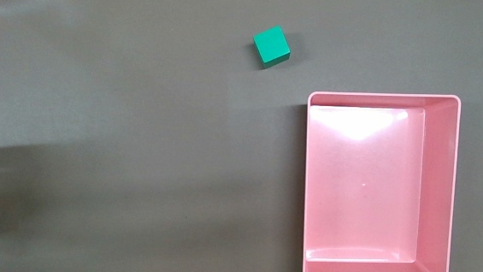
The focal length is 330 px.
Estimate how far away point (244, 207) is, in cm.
63.6
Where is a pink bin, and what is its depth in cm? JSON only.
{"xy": [449, 192], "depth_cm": 54.3}
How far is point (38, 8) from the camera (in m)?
0.597
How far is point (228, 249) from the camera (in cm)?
64.4
